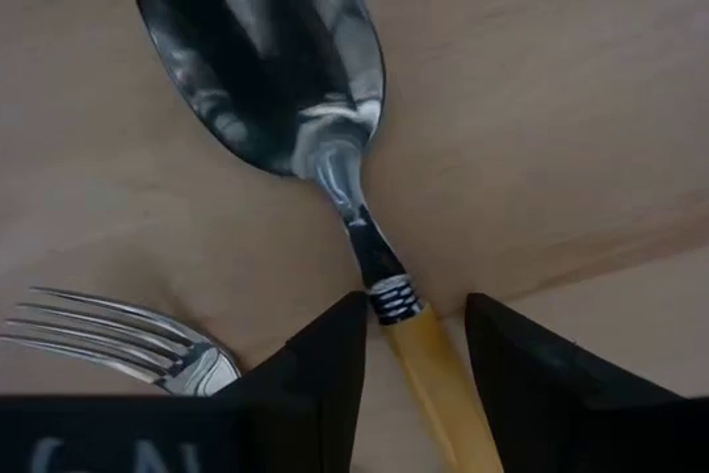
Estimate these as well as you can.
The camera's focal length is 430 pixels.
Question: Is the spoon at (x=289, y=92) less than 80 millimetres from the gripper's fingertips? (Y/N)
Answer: Y.

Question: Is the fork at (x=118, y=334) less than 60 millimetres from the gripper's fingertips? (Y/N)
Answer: N.

